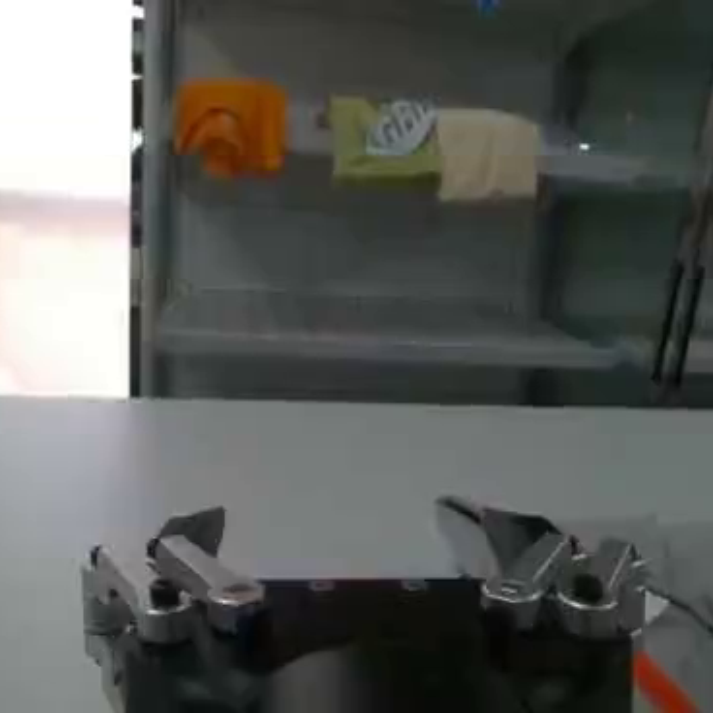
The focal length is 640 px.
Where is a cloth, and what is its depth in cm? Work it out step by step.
Position in the image: (231, 109)
Opposite edges: (177, 128), (283, 128)
Span in pixels = 283 - 177 = 106 px
Real span ≈ 17.6 cm
Distance from the camera = focal length * real span / span in pixels = 640 * 17.6 / 106 = 106.3 cm
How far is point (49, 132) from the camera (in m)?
1.575
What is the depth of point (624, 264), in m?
1.294
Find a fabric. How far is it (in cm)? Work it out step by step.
Position in the image: (382, 132)
Opposite edges: (334, 137), (434, 137)
Span in pixels = 434 - 334 = 100 px
Real span ≈ 17.8 cm
Distance from the camera = focal length * real span / span in pixels = 640 * 17.8 / 100 = 113.9 cm
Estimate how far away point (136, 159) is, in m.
0.956
